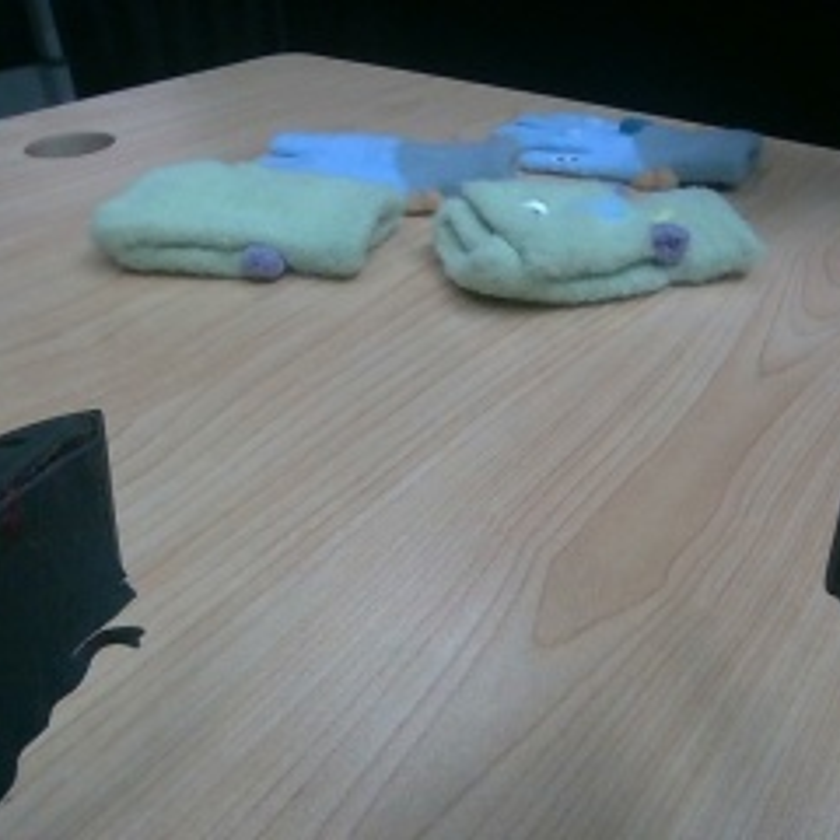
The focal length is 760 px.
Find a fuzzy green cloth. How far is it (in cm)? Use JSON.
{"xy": [544, 239], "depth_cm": 25.8}
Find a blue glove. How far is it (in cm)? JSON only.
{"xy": [425, 169], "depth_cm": 34.9}
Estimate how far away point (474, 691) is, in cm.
14.6
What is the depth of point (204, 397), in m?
0.227
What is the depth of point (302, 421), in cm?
21.7
